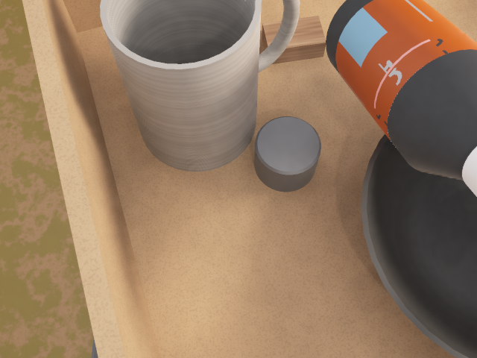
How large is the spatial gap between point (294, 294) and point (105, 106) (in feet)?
0.595

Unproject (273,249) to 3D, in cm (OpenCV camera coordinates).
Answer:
(2.1, 4.3, 33.3)

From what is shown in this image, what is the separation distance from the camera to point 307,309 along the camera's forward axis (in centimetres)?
31.7

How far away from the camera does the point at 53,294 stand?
114.0 centimetres

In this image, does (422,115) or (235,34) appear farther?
(235,34)

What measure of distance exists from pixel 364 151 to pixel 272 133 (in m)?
0.069

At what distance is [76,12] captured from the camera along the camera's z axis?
384mm

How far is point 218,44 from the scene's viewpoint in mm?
351

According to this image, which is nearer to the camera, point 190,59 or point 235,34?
point 235,34

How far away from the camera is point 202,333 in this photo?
31.2cm

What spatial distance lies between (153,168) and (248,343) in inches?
4.98

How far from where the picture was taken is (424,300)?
0.304 meters

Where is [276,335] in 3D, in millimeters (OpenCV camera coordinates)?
(22, 90, 312)

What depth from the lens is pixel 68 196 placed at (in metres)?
0.221

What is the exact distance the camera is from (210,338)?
311 mm

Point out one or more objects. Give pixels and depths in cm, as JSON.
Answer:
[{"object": "cylinder", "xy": [286, 154], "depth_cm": 32.7}]

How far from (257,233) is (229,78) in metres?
0.108

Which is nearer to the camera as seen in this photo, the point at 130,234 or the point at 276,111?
the point at 130,234
